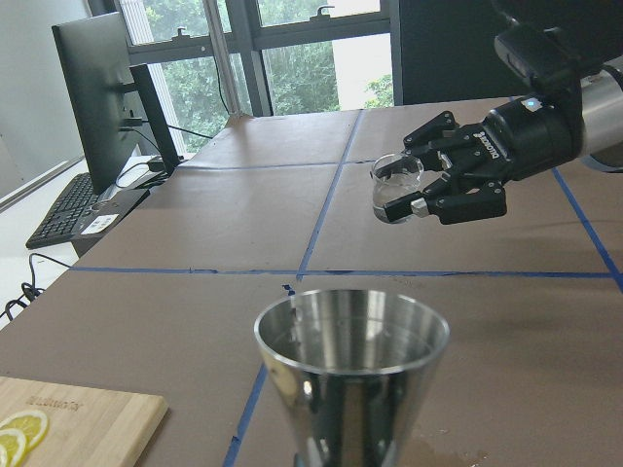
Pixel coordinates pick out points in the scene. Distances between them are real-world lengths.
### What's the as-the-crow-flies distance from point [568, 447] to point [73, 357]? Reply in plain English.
Looks like 54.3 centimetres.

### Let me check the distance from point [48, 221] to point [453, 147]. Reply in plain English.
Best guess: 108.5 centimetres.

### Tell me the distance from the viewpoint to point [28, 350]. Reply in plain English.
58.2 centimetres or so.

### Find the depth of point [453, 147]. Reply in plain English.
That's 41.7 centimetres.

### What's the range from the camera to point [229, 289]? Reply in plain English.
64.0 centimetres.

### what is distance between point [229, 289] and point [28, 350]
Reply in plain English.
About 26.5 centimetres.

